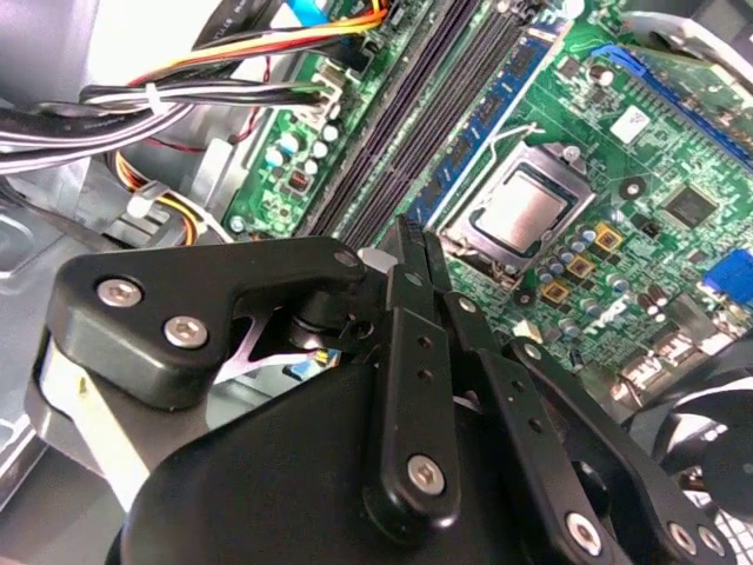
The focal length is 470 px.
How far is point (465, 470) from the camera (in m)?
0.08
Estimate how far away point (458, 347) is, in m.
0.11
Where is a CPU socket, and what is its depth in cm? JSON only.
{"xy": [534, 194], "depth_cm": 21.4}
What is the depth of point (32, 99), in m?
0.22
